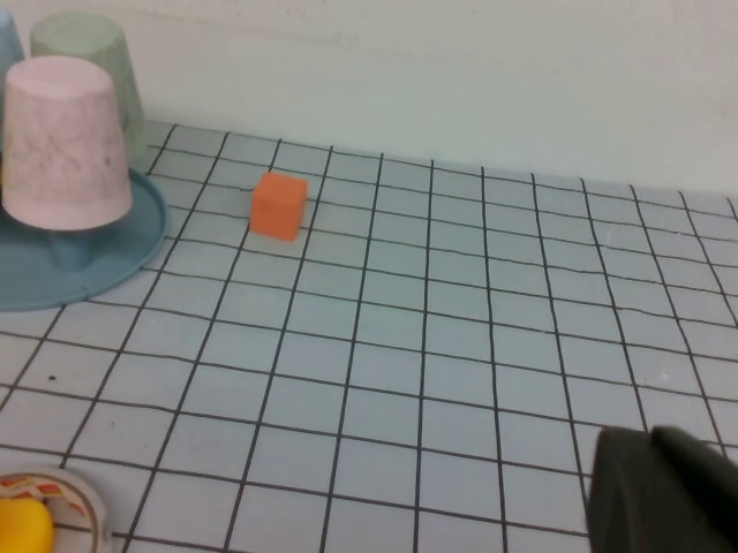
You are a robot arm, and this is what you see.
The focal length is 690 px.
**Question:** Distance of pixel (422, 101) from the lens? Roughly is fine.
**Answer:** Roughly 645 mm

**Question:** How far away does the stand at (82, 271) sit from the point where this was shot? Roughly is fine.
**Answer:** Roughly 495 mm

**Question:** Is pixel (298, 509) nearer to the point the photo was taken from than pixel (443, 150)?
**Answer:** Yes

**Question:** how far away is pixel (28, 460) from the camera in this shot
Roughly is fine.
**Answer:** Roughly 383 mm

**Question:** Range to pixel (571, 110)? Roughly is fine.
**Answer:** Roughly 643 mm

**Question:** Which one is closer up, pixel (219, 396) or pixel (386, 77)?
**Answer:** Pixel (219, 396)

